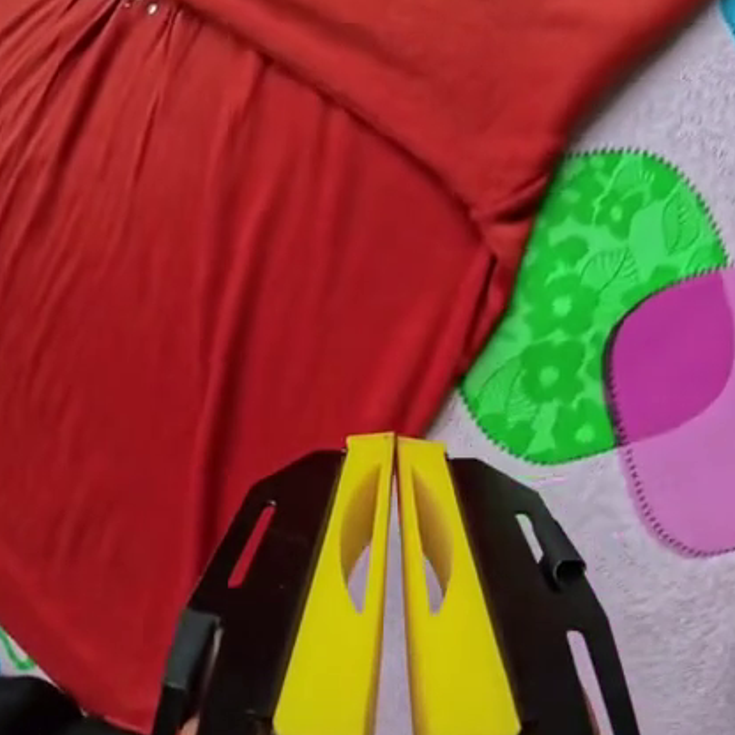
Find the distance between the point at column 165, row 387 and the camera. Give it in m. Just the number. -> 0.228
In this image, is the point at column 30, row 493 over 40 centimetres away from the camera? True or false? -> false
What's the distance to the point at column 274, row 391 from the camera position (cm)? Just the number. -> 21.4
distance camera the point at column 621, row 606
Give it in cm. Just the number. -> 18.6
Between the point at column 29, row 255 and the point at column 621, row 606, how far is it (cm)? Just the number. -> 36.1
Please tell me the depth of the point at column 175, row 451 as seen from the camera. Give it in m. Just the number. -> 0.228
